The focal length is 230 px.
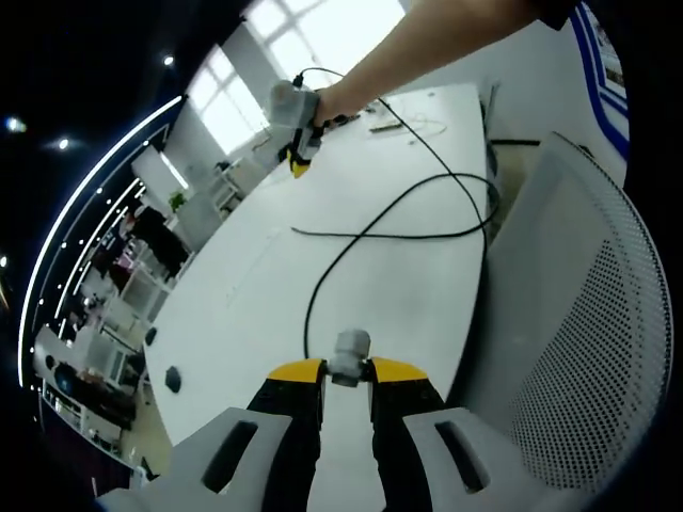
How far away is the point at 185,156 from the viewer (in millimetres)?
3667

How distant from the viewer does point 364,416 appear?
0.248 m

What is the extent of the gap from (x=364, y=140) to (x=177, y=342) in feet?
3.640

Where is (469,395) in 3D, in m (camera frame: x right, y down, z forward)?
(0.153, 0.172, 0.211)

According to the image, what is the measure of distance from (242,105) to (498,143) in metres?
3.281

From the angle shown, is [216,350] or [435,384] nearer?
[435,384]

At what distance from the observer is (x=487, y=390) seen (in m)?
0.199

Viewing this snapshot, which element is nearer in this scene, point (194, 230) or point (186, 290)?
point (186, 290)

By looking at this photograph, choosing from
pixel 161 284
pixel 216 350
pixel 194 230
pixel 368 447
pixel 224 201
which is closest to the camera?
pixel 368 447

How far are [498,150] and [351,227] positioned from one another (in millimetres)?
2082

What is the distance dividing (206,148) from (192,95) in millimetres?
1172

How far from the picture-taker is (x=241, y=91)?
2240 millimetres

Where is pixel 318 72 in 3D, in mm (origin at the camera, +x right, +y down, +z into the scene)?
(-297, -2013, 1824)

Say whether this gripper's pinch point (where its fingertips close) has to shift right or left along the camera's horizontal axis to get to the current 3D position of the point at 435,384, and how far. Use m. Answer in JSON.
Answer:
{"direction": "right", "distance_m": 0.111}

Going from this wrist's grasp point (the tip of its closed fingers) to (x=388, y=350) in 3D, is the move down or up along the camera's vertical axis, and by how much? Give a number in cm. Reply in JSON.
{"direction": "down", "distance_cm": 7.5}

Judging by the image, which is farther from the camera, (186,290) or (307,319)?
(186,290)

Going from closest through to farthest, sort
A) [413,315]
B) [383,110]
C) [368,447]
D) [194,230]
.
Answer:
[368,447], [413,315], [383,110], [194,230]

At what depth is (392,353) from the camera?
29.6 cm

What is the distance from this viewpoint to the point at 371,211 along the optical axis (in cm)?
53.7

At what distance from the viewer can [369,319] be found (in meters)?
0.351

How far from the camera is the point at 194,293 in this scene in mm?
709

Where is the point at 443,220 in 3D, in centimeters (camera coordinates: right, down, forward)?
(19.4, -7.4, 41.5)

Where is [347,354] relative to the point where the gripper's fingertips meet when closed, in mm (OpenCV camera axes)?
(-3, -9, -7)

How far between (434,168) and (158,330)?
121.3 centimetres

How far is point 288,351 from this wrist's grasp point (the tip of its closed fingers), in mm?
302

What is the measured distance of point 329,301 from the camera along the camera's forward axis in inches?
16.23

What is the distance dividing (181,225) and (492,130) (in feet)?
9.435
